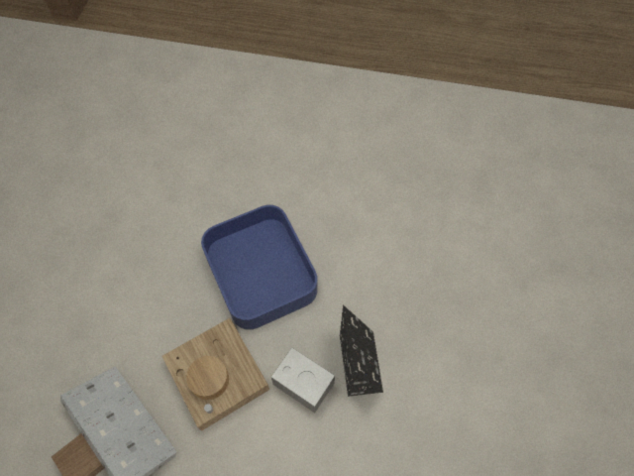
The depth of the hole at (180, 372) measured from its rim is 8 millimeters.
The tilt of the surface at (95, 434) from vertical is 66°.
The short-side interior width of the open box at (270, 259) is 131 millimeters.
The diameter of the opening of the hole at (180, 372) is 12 millimeters.
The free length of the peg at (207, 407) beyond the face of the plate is 14 millimeters.
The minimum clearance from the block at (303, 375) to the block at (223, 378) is 7 millimeters.
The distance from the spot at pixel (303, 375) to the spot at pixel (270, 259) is 203 millimeters.
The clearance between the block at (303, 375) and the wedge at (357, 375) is 17 millimeters.
